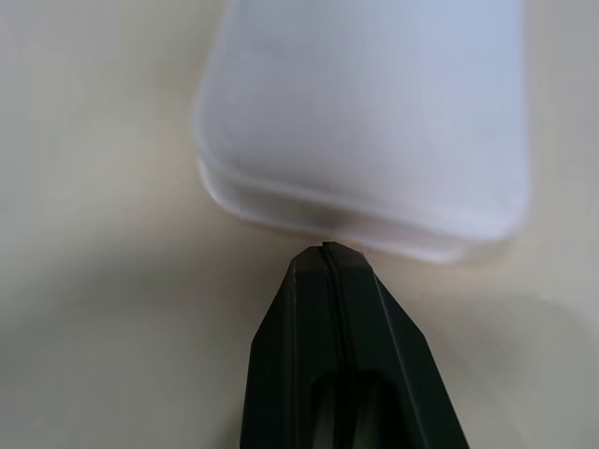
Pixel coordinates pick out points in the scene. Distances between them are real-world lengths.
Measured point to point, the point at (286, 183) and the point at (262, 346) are 38 millimetres apart.
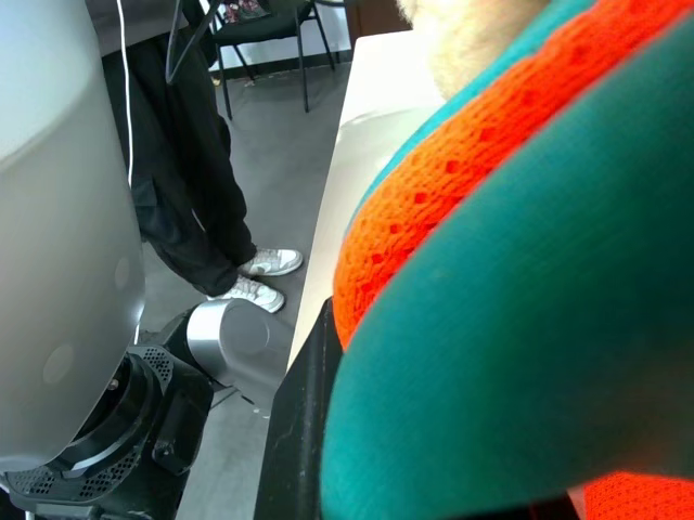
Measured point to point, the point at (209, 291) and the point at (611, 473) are 1171 millimetres apart.
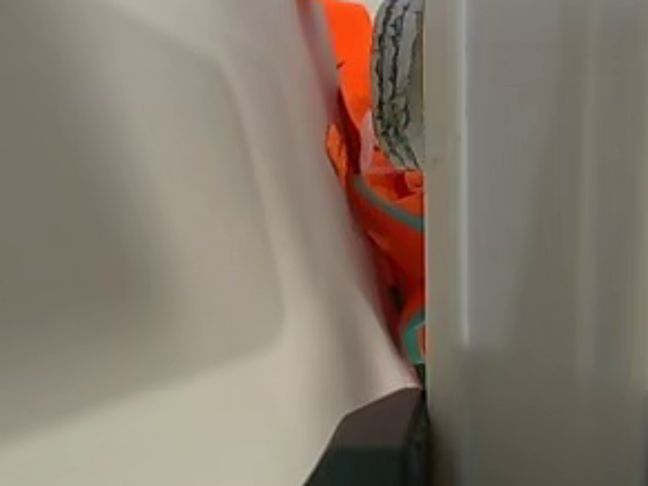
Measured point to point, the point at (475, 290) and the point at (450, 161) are 12 millimetres apart.
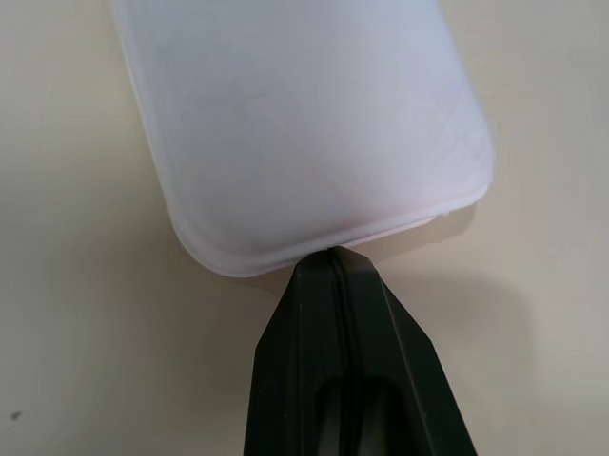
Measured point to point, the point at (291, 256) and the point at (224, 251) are 15 millimetres apart.
